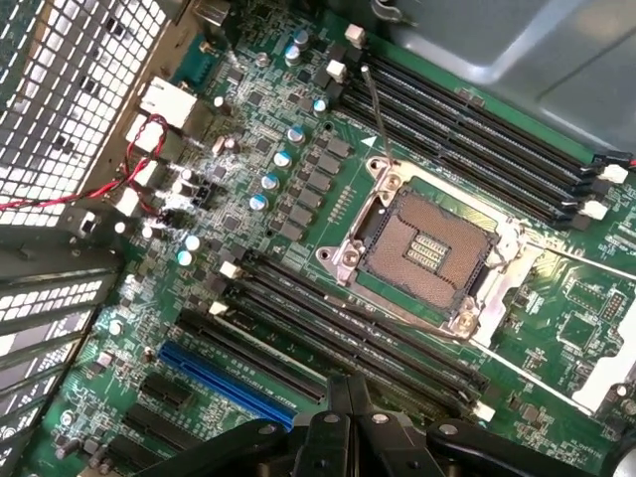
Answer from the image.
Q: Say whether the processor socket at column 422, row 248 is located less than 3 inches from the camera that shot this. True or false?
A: false
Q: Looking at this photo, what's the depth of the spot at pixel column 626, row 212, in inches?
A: Maybe 8.2 inches.
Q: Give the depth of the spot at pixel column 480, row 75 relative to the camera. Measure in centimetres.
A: Looks like 20.4 centimetres.
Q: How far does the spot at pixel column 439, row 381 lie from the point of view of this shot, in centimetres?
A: Roughly 20.8 centimetres.
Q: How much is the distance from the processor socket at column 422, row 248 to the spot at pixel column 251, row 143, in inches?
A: About 4.3 inches, straight-line.
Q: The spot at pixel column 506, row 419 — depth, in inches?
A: I'd say 8.3 inches.
